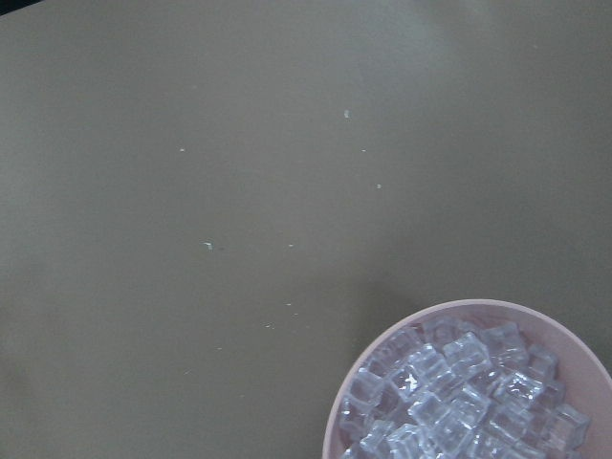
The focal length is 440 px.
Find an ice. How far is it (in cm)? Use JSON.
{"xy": [466, 354], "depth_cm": 32.1}
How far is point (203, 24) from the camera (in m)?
0.402
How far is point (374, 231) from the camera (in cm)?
38.9
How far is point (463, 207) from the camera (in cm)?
39.6
